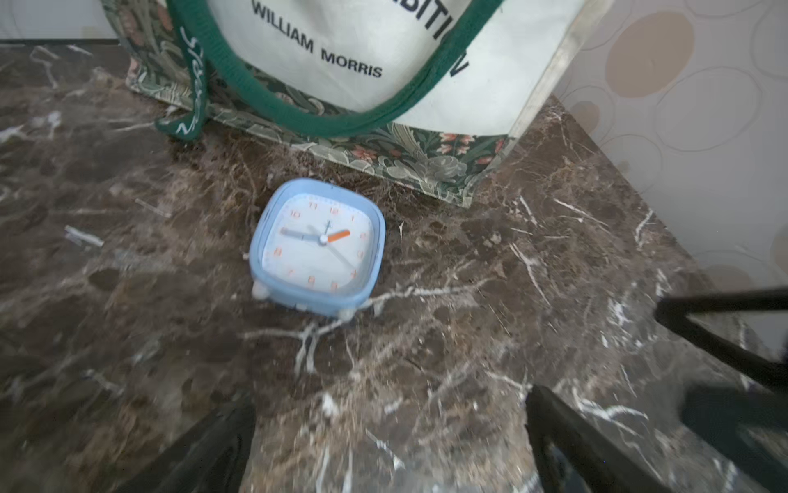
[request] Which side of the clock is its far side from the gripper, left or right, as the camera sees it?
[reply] left
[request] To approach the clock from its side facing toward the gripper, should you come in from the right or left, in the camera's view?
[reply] right
